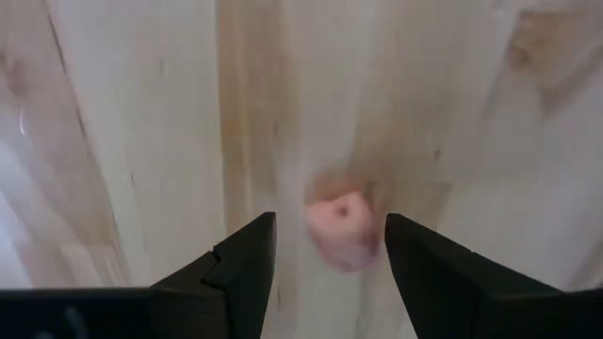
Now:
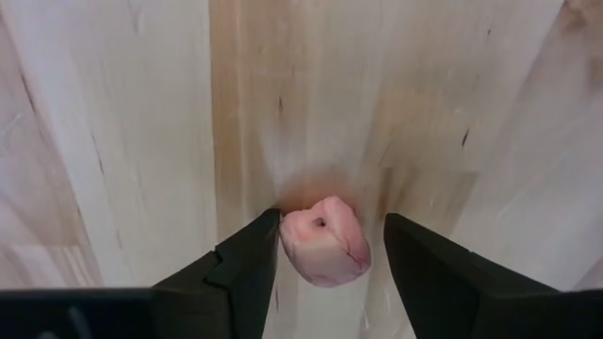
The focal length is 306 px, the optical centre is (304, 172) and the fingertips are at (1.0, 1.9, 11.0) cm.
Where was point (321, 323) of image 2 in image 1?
[321, 318]
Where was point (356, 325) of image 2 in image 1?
[354, 322]
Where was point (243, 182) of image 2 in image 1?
[247, 191]
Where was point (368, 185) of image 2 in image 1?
[355, 195]
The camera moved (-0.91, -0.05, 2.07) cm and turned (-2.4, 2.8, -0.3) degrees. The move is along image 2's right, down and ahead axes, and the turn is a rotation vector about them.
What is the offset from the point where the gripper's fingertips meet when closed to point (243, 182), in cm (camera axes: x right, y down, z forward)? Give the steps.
In image 1: (247, 191)
Lens distortion: small
Without the rotation = (247, 191) rotated by (2.4, -2.8, 0.3) degrees = (231, 178)
Shift in x = 231 - 243 = -12 px
Pixels from centre = 231 - 304 = -73 px
Depth = (focal length × move right - pixels from centre × move ahead) / shift = (306 × (-0.91) - (-73) × 2.07) / (-12) = (-278.46 - (-151.11)) / (-12) = -127.35 / (-12) = 10.6 cm
Right of the camera = (x - centre x) × depth / focal length = (243 - 304) × 10.6 / 306 = -2.1 cm
Down from the camera = (y - centre y) × depth / focal length = (182 - 172) × 10.6 / 306 = 0.3 cm
Offset = (right, down, depth) - fingertips = (-2.1, 0.3, 10.6) - (1.0, 1.9, 11.0) = (-3.1, -1.6, -0.4) cm
Is that point where the fingertips would close? maybe
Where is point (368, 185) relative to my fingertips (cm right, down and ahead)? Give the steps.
In image 1: (355, 195)
Lens distortion: small
Without the rotation = (355, 195) rotated by (2.4, -2.8, 0.3) degrees = (340, 182)
Shift in x = 340 - 368 = -28 px
Pixels from centre = 340 - 304 = 36 px
Depth = (focal length × move right - pixels from centre × move ahead) / shift = (306 × (-0.91) - 36 × 2.07) / (-28) = (-278.46 - 74.52) / (-28) = -352.98 / (-28) = 12.6 cm
Right of the camera = (x - centre x) × depth / focal length = (368 - 304) × 12.6 / 306 = 2.6 cm
Down from the camera = (y - centre y) × depth / focal length = (185 - 172) × 12.6 / 306 = 0.5 cm
Offset = (right, down, depth) - fingertips = (2.6, 0.5, 12.6) - (1.0, 1.9, 11.0) = (1.6, -1.4, 1.6) cm
Is that point where the fingertips would close? no
